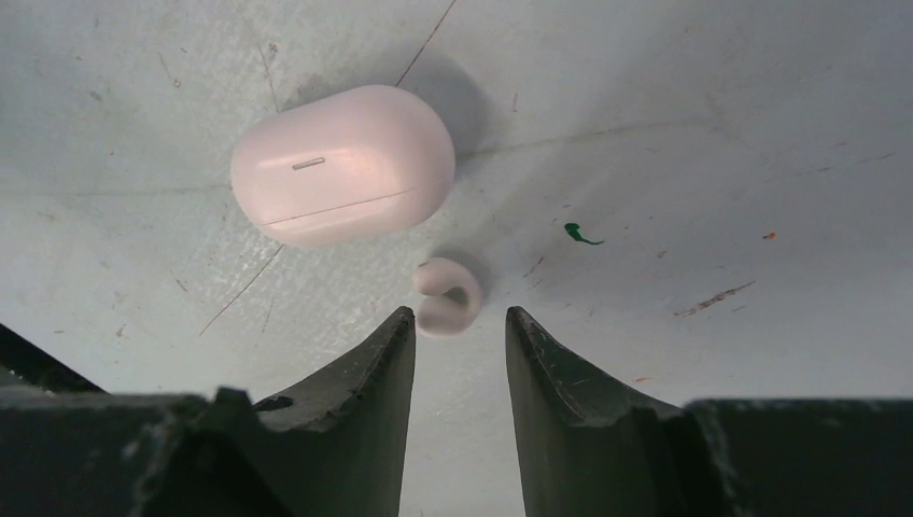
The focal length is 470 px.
- farther target (the pale pink case, the white earbud): white earbud
- width of the white earbud in scene (inches): 0.7
- width (the pale pink case) (inches): 1.5
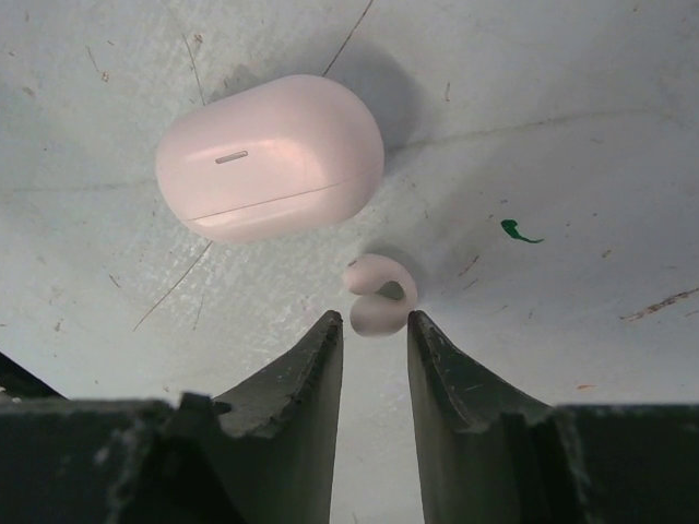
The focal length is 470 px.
- farther target (the pale pink case, the earbud at (379, 313)): earbud
- width of the earbud at (379, 313) in scene (inches): 0.7
